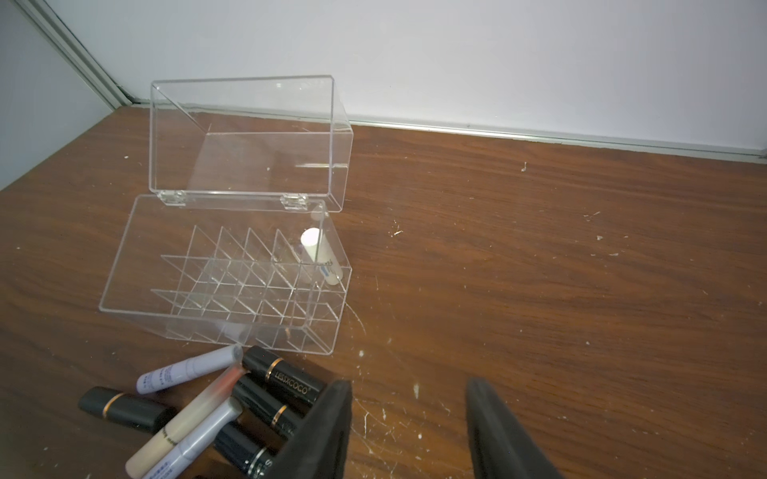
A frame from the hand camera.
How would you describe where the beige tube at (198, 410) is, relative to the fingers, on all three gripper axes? 0.167 meters left, 0.132 meters down, 0.077 meters forward.
